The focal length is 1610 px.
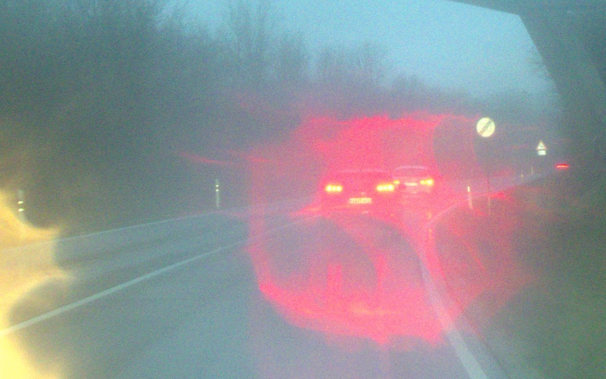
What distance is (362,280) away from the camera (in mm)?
34099

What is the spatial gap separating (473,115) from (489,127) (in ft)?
1.86

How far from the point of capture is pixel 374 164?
3392 centimetres

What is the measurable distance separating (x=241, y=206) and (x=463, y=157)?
44.1 feet

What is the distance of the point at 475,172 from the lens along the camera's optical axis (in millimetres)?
47438

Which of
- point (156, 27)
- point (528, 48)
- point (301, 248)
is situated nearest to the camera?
point (301, 248)

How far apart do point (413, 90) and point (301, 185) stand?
1403 cm

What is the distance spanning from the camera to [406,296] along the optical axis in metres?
34.1

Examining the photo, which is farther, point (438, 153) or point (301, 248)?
point (438, 153)

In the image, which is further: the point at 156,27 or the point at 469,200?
the point at 156,27

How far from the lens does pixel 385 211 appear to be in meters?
34.0

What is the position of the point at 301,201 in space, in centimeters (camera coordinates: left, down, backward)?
(4, 24, -3419)

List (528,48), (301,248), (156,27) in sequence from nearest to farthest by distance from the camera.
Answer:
1. (301,248)
2. (528,48)
3. (156,27)

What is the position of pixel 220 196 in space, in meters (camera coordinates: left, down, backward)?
(3.02, 0.25, -58.80)

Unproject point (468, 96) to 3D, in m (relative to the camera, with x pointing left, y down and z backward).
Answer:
(-4.89, -2.72, -47.32)

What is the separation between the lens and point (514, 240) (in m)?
47.4

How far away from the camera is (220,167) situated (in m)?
58.9

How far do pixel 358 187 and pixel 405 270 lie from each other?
6.63ft

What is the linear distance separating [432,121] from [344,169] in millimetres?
13736

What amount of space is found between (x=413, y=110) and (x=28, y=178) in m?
16.3

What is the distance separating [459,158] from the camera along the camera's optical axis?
47399mm

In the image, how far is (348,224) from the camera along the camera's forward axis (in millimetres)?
34150

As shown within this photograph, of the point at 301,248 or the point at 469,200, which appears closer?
the point at 301,248
